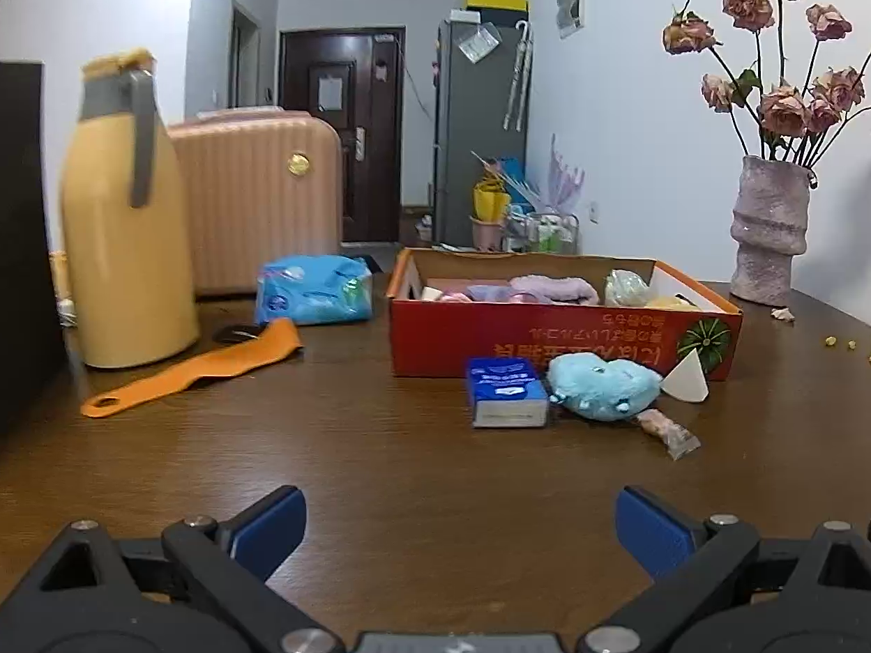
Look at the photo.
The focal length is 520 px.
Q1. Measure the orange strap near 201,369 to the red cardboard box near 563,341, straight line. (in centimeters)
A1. 32.6

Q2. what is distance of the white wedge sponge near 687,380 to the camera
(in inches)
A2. 16.6

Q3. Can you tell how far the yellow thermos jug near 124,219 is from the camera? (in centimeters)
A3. 38.8

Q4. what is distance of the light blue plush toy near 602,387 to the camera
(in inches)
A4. 14.6

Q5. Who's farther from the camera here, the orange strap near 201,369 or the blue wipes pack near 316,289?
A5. blue wipes pack

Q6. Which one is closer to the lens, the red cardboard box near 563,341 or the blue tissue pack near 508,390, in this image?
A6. blue tissue pack

